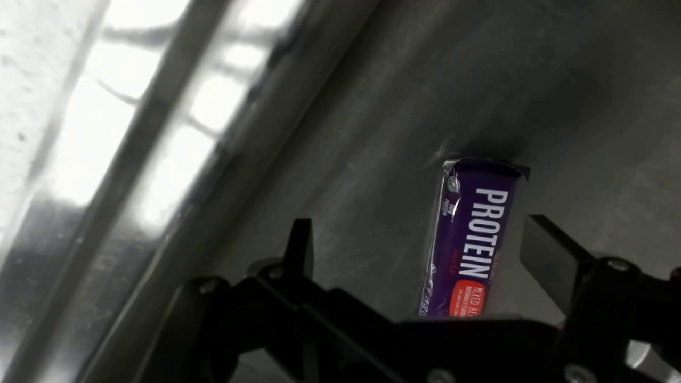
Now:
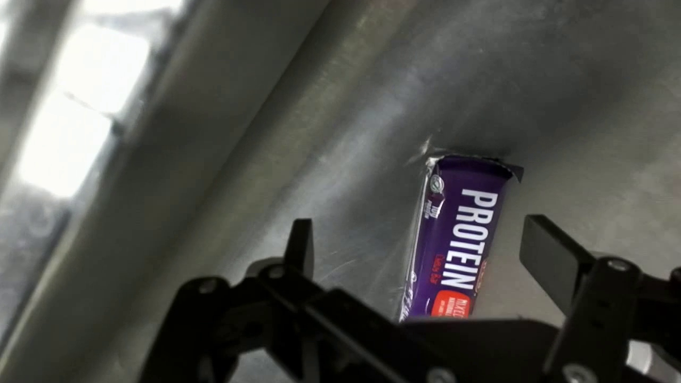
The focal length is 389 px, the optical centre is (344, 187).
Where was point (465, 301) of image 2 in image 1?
[481, 289]
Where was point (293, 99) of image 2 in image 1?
[324, 112]
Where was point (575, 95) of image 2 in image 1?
[574, 102]
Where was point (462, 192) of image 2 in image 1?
[476, 190]
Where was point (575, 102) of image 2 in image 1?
[574, 109]
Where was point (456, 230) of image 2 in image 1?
[472, 225]
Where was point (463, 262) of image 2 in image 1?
[478, 253]
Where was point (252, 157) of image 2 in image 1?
[288, 165]
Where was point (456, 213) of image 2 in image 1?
[471, 209]
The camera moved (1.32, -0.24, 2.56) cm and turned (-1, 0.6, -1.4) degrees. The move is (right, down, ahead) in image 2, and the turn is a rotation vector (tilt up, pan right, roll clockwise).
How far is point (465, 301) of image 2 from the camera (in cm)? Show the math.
Same point in image 1: (481, 289)
Lens distortion: small
With the camera's turn undone = (481, 289) rotated by (1, -0.6, 1.4) degrees = (473, 285)
Disparity in y = 285 - 301 = -16 px
Pixels from centre = 285 - 187 = 98 px
Depth = (focal length * move down - pixels from centre * move ahead) / disparity = (389 * (-0.24) - 98 * 2.56) / (-16) = (-93.36 - 250.88) / (-16) = -344.24 / (-16) = 21.5 cm
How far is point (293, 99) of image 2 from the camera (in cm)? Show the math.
Same point in image 1: (324, 112)
Lens distortion: small
With the camera's turn undone = (324, 112) rotated by (1, -0.6, 1.4) degrees = (322, 104)
Disparity in x = 322 - 293 = 29 px
Pixels from centre = 322 - 344 = -22 px
Depth = (focal length * move right - pixels from centre * move ahead) / disparity = (389 * 1.32 - (-22) * 2.56) / 29 = (513.48 - (-56.32)) / 29 = 569.8 / 29 = 19.6 cm
